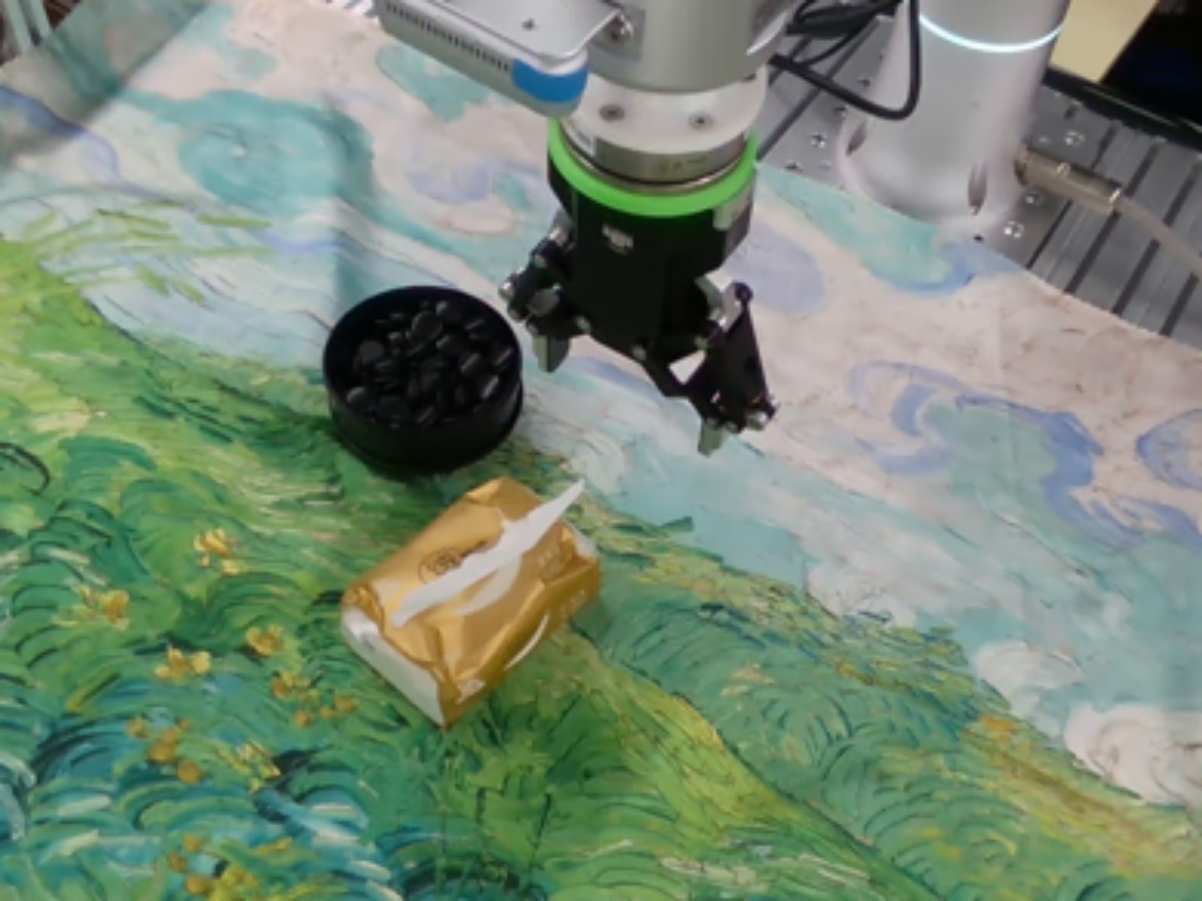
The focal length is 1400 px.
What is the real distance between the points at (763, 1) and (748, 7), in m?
0.007
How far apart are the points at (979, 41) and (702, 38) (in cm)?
56.6
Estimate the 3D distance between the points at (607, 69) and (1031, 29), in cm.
58.2
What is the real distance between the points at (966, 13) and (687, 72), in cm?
54.8
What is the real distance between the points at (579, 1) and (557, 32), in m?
0.024
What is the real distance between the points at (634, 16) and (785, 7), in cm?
6.4
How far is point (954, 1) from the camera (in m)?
0.997
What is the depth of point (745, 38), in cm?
51.1
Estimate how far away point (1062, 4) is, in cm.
100.9
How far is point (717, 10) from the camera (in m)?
0.493
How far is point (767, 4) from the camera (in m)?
0.506
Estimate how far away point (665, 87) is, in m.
0.516
